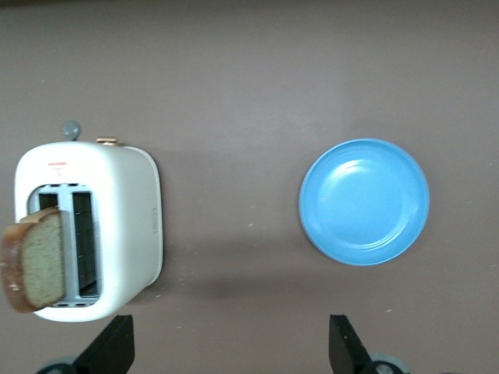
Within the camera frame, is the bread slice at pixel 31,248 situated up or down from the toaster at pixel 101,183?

down

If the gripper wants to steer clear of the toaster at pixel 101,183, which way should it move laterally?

right

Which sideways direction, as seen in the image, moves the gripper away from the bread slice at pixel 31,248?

right

